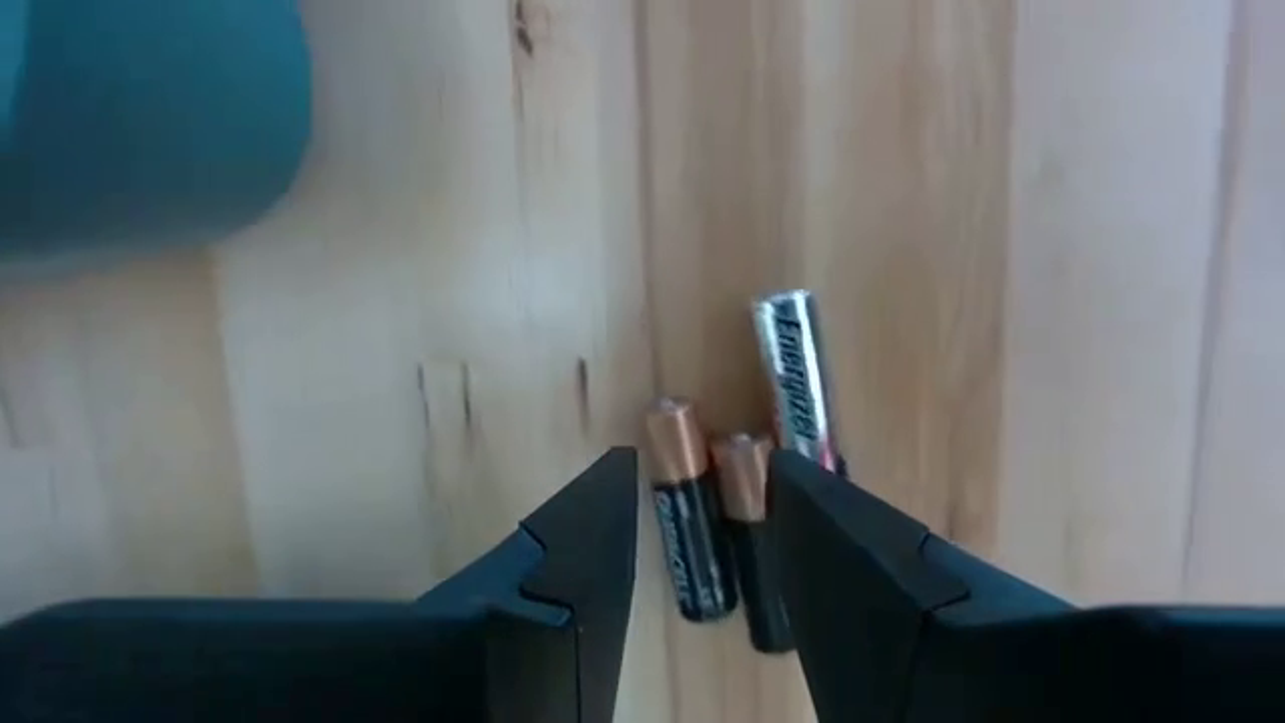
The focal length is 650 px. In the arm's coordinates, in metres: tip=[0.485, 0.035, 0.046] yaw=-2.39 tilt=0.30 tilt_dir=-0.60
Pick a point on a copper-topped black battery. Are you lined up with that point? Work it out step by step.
Copper-topped black battery: pixel (683, 533)
Spot straight below the gripper: (706, 450)
Offset right in the image ~ -0.005 m
Offset up in the image ~ -0.017 m
Image right, in the arm's axes = (cos(yaw), sin(yaw)) = (cos(-2.39), sin(-2.39)) = (-0.731, -0.683)
Image up, in the arm's axes = (-sin(yaw), cos(yaw)) = (0.683, -0.731)
Move = offset right * image right + offset up * image up = -0.005 * (-0.731, -0.683) + (-0.017) * (0.683, -0.731) = (-0.008, 0.016) m
New position = tip + move = (0.485, 0.035) + (-0.008, 0.016) = (0.477, 0.051) m
Distance to move = sqrt((-0.008)**2 + 0.016**2) = 0.018 m
Lined up (within 0.02 m)? 0.018 < 0.02, so yes
